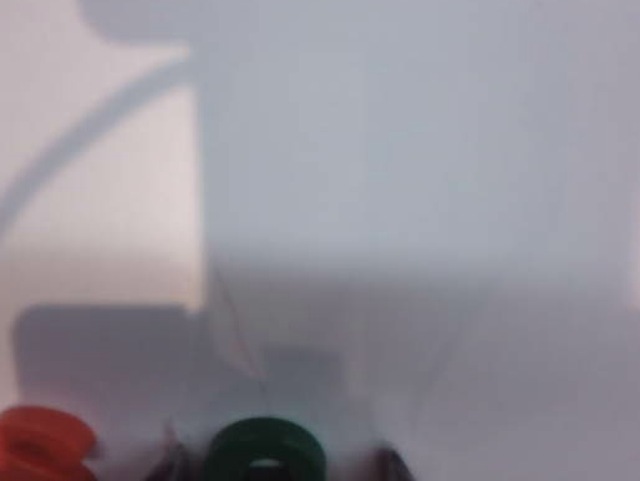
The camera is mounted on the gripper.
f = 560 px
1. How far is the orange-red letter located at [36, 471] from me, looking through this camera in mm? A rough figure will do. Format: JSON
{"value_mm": 99}
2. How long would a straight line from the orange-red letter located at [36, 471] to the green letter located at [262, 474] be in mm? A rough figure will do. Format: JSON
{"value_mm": 38}
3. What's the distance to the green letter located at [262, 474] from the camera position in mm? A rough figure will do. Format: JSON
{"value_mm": 99}
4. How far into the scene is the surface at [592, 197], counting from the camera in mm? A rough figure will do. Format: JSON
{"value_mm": 89}
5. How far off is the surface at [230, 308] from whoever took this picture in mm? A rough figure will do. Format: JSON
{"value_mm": 96}
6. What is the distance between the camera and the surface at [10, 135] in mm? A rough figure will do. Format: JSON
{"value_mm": 89}
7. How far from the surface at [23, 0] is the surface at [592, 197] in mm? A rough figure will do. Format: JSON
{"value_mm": 91}
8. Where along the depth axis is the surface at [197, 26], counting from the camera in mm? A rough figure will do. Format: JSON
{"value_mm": 84}
